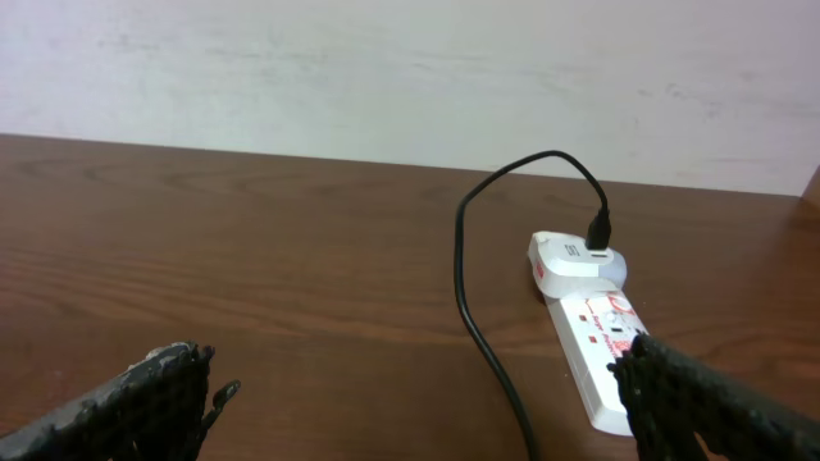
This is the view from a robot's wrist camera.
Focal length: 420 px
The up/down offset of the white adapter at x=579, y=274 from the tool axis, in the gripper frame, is 9.8 centimeters down.
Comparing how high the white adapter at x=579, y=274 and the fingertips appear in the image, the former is higher.
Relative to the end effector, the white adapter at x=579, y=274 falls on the right.
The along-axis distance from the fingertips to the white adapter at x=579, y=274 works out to 21.3 centimeters.
